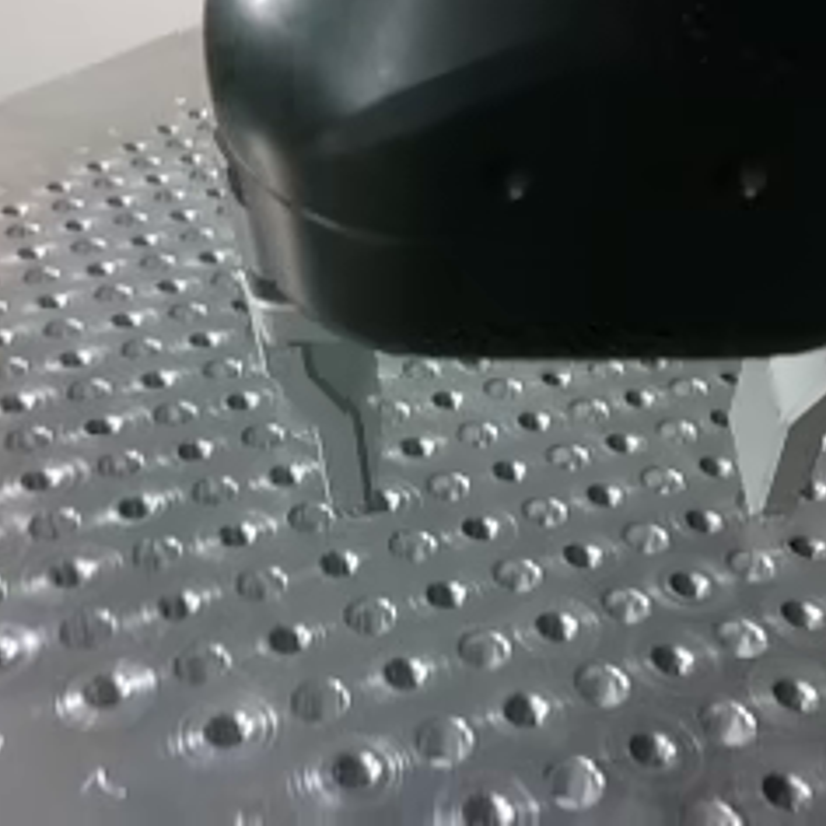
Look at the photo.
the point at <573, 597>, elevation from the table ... 0 centimeters
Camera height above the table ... 13 centimeters
